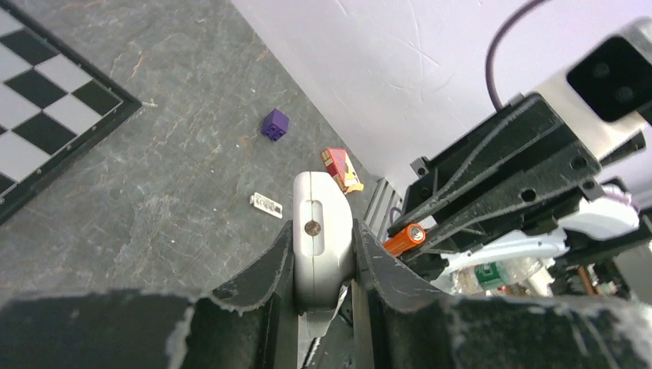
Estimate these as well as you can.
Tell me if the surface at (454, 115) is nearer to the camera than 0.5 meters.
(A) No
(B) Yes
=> A
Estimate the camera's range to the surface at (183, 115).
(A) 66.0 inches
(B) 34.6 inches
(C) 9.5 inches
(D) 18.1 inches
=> D
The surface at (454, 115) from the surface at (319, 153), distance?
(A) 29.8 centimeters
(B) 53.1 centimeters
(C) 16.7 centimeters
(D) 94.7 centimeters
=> A
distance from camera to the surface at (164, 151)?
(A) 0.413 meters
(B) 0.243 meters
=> A
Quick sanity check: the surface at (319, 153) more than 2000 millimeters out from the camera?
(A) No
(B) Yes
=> A
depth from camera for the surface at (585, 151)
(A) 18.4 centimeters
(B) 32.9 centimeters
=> A
